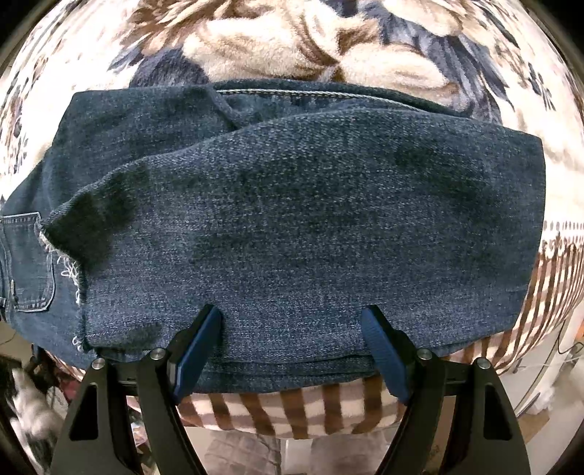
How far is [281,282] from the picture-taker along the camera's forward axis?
3.90 inches

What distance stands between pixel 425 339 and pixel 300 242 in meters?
0.084

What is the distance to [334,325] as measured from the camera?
9.9cm

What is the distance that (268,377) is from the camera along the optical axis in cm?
9.9

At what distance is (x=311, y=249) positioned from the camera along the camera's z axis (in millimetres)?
95

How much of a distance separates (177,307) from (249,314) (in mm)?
39

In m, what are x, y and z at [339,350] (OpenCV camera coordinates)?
(0.022, 0.048, 0.096)

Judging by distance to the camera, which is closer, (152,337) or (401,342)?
(401,342)

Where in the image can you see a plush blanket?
[277, 40]

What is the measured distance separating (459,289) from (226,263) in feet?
0.401

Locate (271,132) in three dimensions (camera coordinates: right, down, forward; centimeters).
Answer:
(-0.8, -4.6, 8.2)

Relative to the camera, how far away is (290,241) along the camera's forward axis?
9.4 cm

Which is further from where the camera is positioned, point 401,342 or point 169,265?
point 169,265

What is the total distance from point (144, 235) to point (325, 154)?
95 millimetres

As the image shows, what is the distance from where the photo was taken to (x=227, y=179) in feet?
0.278

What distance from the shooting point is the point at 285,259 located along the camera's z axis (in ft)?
0.316

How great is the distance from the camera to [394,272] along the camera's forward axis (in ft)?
0.318
